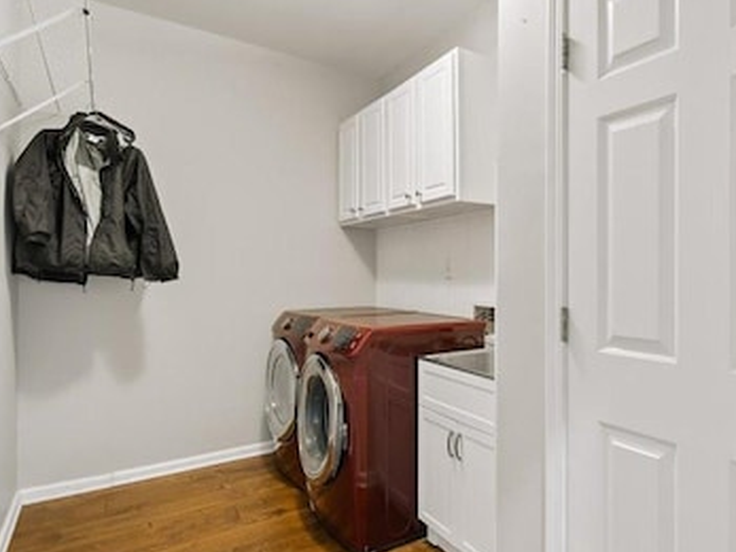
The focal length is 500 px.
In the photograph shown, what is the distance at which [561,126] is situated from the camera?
125 cm

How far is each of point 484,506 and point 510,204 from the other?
1.10 meters

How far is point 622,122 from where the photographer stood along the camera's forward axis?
3.58ft

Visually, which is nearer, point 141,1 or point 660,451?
point 660,451

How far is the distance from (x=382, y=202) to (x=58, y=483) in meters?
2.29

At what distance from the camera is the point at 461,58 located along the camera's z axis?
242 centimetres

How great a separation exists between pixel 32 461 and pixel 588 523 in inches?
115

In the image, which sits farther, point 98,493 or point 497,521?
point 98,493

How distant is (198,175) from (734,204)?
3.06 m

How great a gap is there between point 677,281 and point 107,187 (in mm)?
2789

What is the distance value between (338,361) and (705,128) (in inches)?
67.5

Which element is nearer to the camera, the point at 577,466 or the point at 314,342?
the point at 577,466

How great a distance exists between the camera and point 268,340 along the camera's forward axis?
3549 millimetres

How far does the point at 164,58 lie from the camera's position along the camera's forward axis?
327 centimetres

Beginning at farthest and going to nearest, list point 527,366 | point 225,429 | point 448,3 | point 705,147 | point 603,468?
point 225,429 > point 448,3 > point 527,366 > point 603,468 > point 705,147

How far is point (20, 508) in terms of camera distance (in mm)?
2933

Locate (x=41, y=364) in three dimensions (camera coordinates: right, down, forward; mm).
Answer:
(-1624, 463, 3047)

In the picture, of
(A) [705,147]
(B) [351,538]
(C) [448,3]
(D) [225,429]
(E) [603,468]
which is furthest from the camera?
(D) [225,429]

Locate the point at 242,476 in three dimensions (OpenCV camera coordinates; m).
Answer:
(-0.67, 1.18, 3.16)

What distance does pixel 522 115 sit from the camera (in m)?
1.39

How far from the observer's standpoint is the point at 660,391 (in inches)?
39.2

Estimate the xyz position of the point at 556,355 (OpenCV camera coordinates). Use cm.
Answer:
(52, 22, 126)

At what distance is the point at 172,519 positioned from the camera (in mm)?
2676
